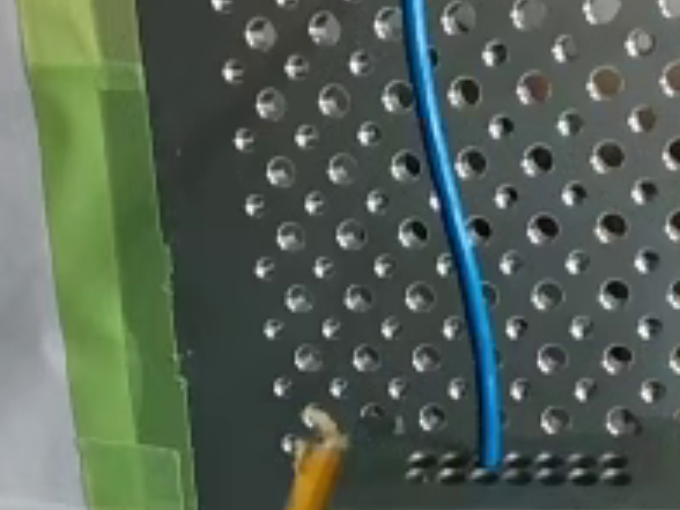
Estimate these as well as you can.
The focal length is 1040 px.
larger camera distance the black connector at (518,497) or the spot at pixel (633,71) ... the spot at pixel (633,71)
the spot at pixel (143,400) depth value ... 36.5 centimetres
distance from camera to the spot at pixel (189,130) ... 33.4 centimetres
